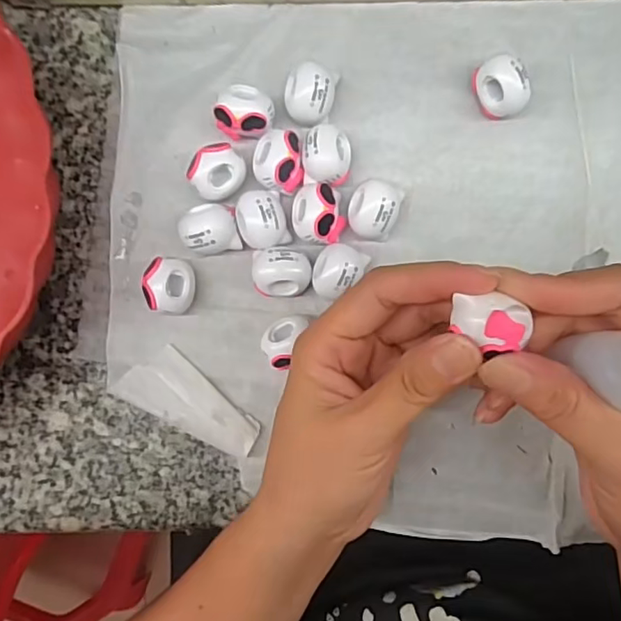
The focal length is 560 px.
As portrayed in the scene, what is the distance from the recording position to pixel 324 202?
240 mm

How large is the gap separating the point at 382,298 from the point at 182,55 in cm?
16.1

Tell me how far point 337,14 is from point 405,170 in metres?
0.08

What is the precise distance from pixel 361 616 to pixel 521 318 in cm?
19.3

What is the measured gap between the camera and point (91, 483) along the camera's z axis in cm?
26.7

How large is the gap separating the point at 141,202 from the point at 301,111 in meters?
0.08

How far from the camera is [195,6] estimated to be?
0.27 meters

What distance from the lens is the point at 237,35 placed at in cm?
26.9

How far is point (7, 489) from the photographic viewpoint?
0.27 meters

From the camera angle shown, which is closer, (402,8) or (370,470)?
(370,470)

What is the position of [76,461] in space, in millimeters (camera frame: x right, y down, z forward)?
(-110, 72, 268)

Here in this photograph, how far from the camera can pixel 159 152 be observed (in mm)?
265

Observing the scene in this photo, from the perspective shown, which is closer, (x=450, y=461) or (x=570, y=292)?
(x=570, y=292)

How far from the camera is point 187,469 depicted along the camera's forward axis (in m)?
0.26

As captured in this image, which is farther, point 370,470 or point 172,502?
point 172,502

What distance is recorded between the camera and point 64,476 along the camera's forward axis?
0.27 metres

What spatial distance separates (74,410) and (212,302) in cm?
8.4

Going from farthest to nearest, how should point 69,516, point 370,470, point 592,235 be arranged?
1. point 69,516
2. point 592,235
3. point 370,470

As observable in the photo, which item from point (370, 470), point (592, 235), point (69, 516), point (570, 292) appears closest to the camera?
point (570, 292)

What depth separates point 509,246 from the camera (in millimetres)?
250

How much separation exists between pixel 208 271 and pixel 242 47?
104 millimetres

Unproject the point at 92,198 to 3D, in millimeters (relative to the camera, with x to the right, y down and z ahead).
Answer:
(-101, -51, 273)

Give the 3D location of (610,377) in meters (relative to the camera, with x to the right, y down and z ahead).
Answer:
(0.089, 0.020, 0.157)
